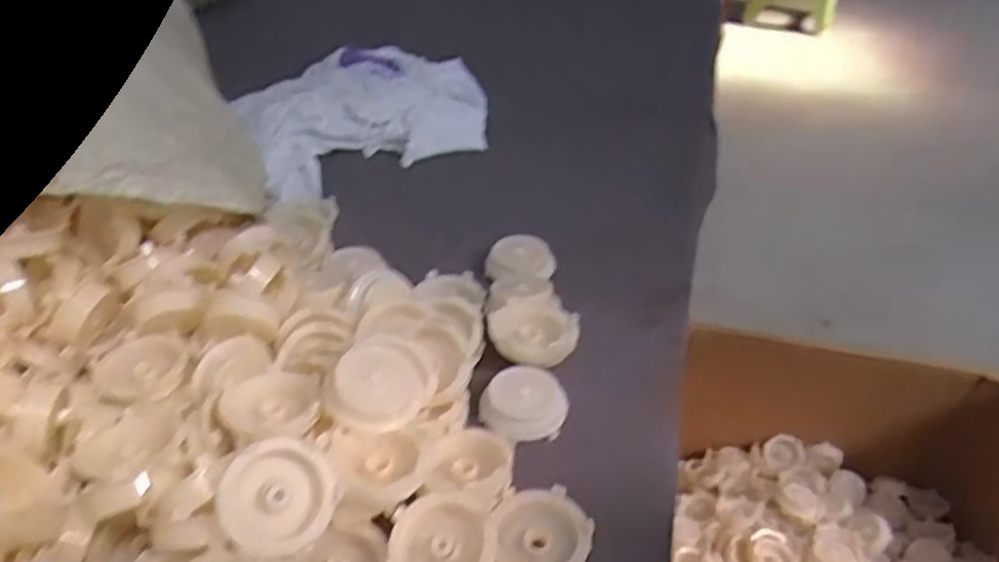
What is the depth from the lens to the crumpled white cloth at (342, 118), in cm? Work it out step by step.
Edge pixels: (254, 141), (476, 78)
True size parallel to the image plane: about 25.1 cm
Apparent size = sqrt((476 - 254)^2 + (141 - 78)^2) = 231 px
Focal length: about 740 px
Depth = focal length * true size / apparent size = 740 * 25.1 / 231 = 80.4 cm
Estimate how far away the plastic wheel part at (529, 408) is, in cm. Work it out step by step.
Edge pixels: (478, 405), (569, 405)
True size parallel to the image plane: about 5.7 cm
Apparent size = 569 - 478 = 91 px
Depth = focal length * true size / apparent size = 740 * 5.7 / 91 = 46.4 cm
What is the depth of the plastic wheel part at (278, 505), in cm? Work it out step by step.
Edge pixels: (215, 497), (340, 497)
True size parallel to the image plane: about 6.0 cm
Apparent size = 340 - 215 = 125 px
Depth = focal length * true size / apparent size = 740 * 6.0 / 125 = 35.5 cm
